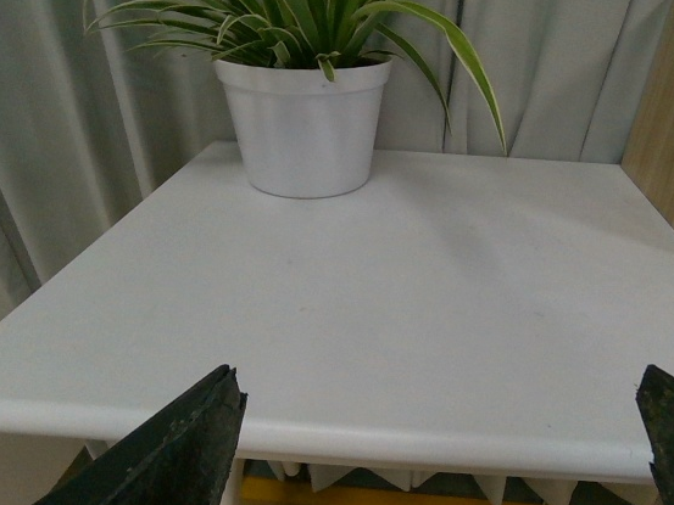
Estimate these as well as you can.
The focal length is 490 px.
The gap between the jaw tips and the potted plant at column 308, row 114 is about 41 cm.
